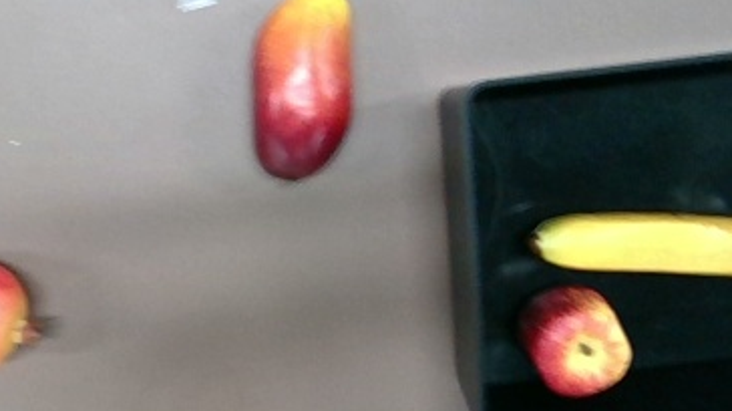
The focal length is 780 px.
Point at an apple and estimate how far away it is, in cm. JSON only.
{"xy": [576, 341], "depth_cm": 50.9}
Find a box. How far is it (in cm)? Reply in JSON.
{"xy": [656, 121], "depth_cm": 53.8}
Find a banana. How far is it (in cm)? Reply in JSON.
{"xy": [696, 244], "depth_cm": 51.5}
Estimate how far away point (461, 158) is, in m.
0.473
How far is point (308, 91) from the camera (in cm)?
47.4
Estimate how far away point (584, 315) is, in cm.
51.3
